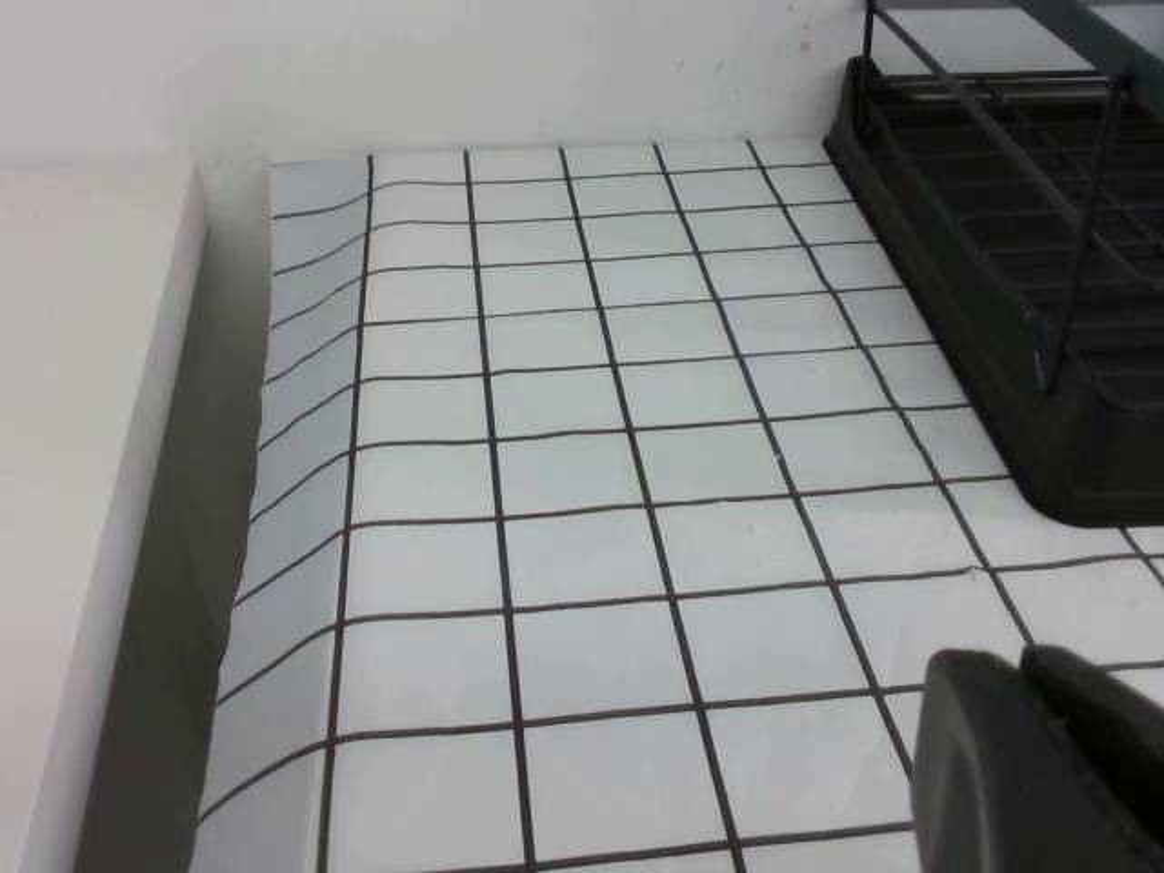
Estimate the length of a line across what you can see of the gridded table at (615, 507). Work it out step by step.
Real size ≈ 27.1 cm
Endpoints: (253, 507), (1026, 507)
Size in pixels = 1026 - 253 = 773 px
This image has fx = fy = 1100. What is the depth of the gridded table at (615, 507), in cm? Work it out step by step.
Depth = focal length · real size / size in pixels = 1100 · 27.1 / 773 = 38.6 cm
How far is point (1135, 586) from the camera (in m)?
0.357
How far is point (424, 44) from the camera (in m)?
0.580
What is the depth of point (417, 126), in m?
0.609
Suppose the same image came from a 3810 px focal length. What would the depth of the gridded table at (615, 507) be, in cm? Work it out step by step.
Depth = focal length · real size / size in pixels = 3810 · 27.1 / 773 = 133.6 cm
